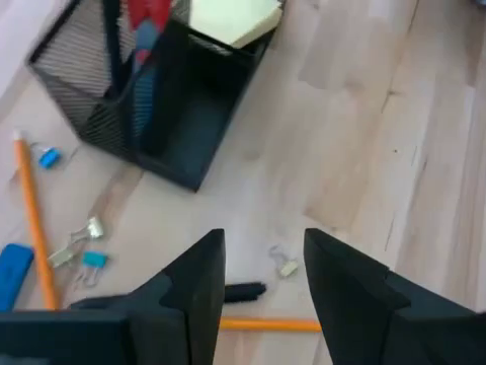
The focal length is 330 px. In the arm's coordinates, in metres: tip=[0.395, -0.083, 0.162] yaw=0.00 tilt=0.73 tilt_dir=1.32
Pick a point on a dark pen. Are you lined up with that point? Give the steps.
Dark pen: pixel (243, 292)
Spot straight below the gripper: (207, 280)
Offset right in the image ≈ 0.027 m
Offset up in the image ≈ -0.010 m
Image right, in the arm's axes = (cos(yaw), sin(yaw)) = (cos(0.00), sin(0.00)) = (1.000, 0.000)
Image up, in the arm's axes = (-sin(yaw), cos(yaw)) = (0.000, 1.000)
Move = offset right * image right + offset up * image up = 0.027 * (1.000, 0.000) + (-0.010) * (0.000, 1.000) = (0.027, -0.010) m
New position = tip + move = (0.395, -0.083) + (0.027, -0.010) = (0.422, -0.093) m
Length of the move = sqrt(0.027^2 + (-0.010)^2) = 0.029 m
Lined up (within 0.02 m)? 0.029 >= 0.02, so no
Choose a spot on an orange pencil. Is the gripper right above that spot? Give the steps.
Orange pencil: pixel (34, 220)
Spot straight below the gripper: (207, 280)
Offset right in the image ≈ -0.128 m
Offset up in the image ≈ 0.040 m
Image right, in the arm's axes = (cos(yaw), sin(yaw)) = (cos(0.00), sin(0.00)) = (1.000, 0.000)
Image up, in the arm's axes = (-sin(yaw), cos(yaw)) = (0.000, 1.000)
Move = offset right * image right + offset up * image up = -0.128 * (1.000, 0.000) + 0.040 * (0.000, 1.000) = (-0.128, 0.040) m
New position = tip + move = (0.395, -0.083) + (-0.128, 0.040) = (0.267, -0.043) m
Length of the move = sqrt((-0.128)^2 + 0.040^2) = 0.134 m
Lined up (within 0.02 m)? 0.134 >= 0.02, so no
